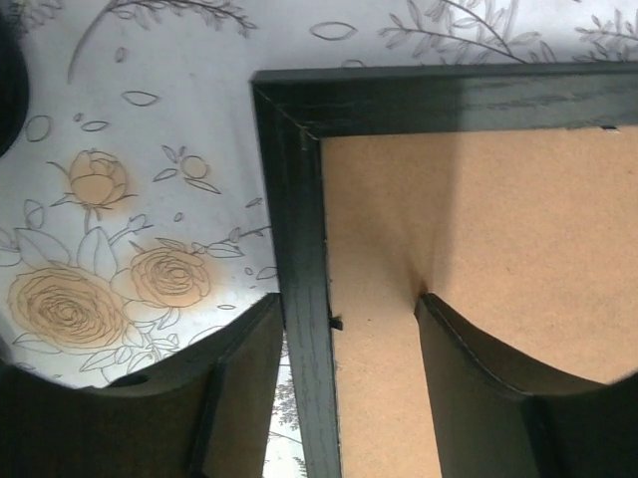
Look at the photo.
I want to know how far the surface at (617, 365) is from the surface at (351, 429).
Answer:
11.9 cm
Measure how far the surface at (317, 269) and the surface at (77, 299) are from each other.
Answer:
8.7 cm
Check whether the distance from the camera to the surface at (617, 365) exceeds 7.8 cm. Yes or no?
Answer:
yes
